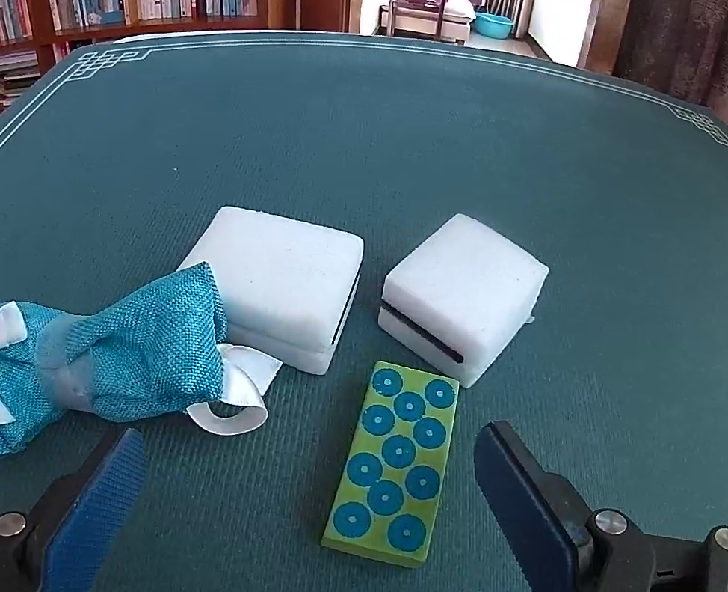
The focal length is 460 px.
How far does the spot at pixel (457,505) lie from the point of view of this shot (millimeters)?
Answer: 133 mm, roughly.
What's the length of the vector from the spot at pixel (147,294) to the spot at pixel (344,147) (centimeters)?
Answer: Roughly 17.2 cm.
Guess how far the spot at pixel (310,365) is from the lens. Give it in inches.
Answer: Around 6.1 in.
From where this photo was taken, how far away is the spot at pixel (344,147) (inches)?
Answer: I'd say 10.2 in.
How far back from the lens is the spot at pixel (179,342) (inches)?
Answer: Maybe 4.5 in.
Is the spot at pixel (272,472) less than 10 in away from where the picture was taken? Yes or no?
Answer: yes
